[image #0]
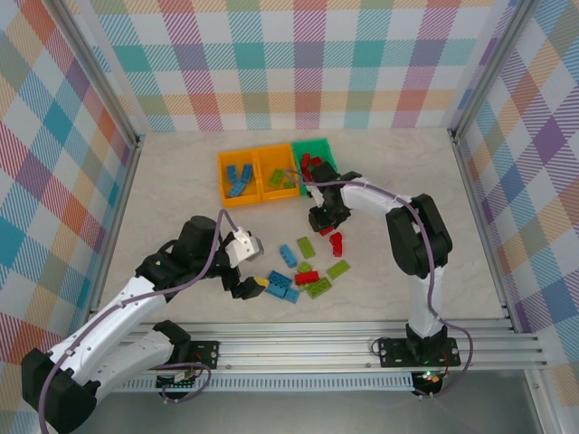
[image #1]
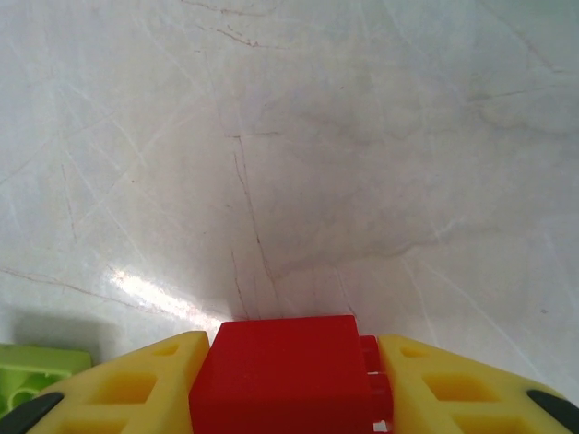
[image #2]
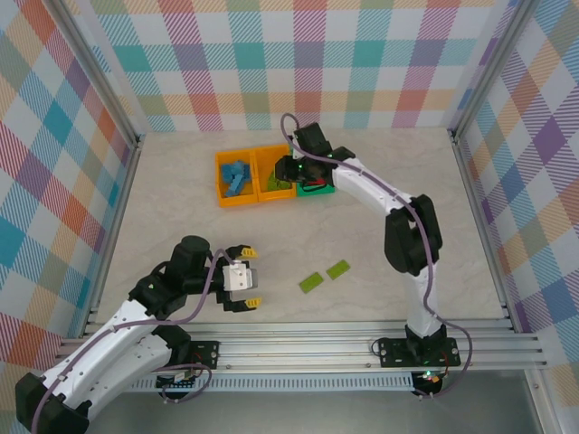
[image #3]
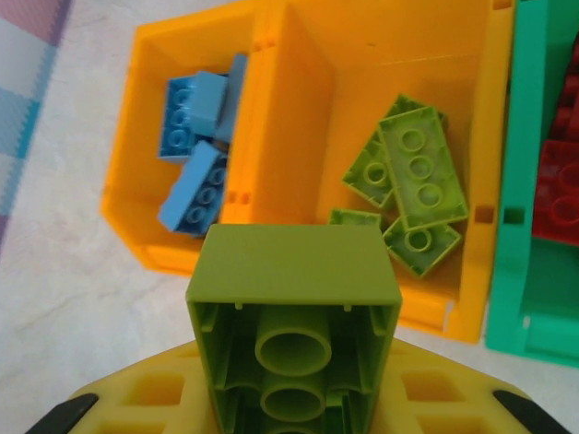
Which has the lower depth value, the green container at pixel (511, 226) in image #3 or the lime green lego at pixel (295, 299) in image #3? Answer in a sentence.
Comparing the green container at pixel (511, 226) in image #3 with the lime green lego at pixel (295, 299) in image #3, the nearer to the camera is the lime green lego.

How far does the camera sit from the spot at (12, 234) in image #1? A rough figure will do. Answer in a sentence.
The distance from the camera to the spot at (12, 234) in image #1 is 11 cm.

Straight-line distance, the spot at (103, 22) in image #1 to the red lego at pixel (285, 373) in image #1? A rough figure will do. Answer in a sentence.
Measured in 3D, the distance from the spot at (103, 22) in image #1 to the red lego at pixel (285, 373) in image #1 is 10 cm.

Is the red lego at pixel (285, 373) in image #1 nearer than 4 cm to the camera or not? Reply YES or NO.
NO

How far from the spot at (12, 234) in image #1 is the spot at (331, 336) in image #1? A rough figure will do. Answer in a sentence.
The segment joining the spot at (331, 336) in image #1 and the spot at (12, 234) in image #1 has a length of 10 cm.

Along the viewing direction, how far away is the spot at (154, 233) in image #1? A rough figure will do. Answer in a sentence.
The distance between the lens and the spot at (154, 233) in image #1 is 11 cm.

